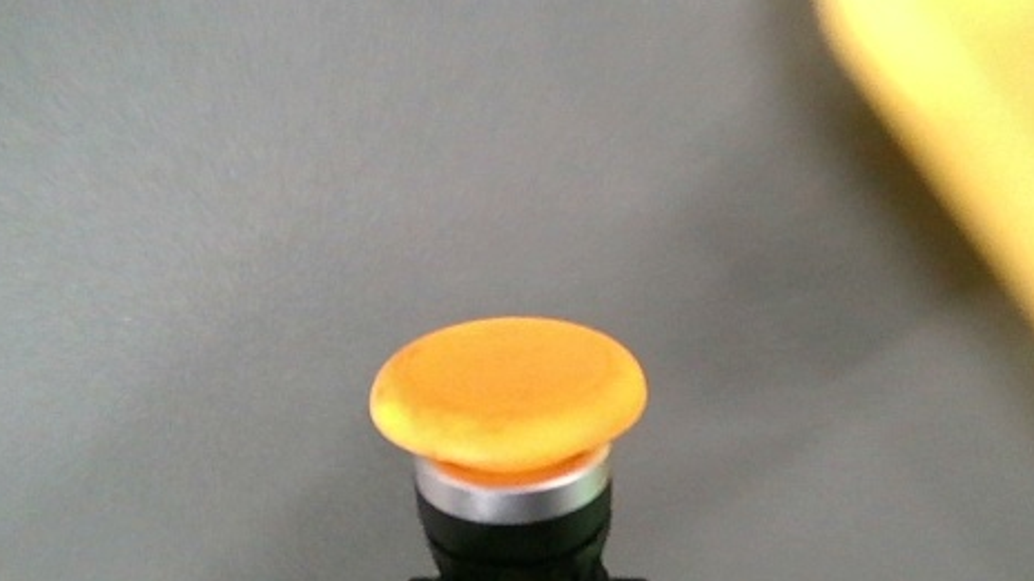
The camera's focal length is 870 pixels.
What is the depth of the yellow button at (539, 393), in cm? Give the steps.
Real size ≈ 3.9 cm
Edge pixels: (375, 421), (643, 376)
Size in the image = √((643 − 375)² + (421 − 376)²) = 272 px
Distance from the camera = focal length × real size ÷ size in the image = 870 × 3.9 ÷ 272 = 12.5 cm
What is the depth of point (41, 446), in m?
0.255
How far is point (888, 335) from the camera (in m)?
0.244
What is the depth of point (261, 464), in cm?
25.8
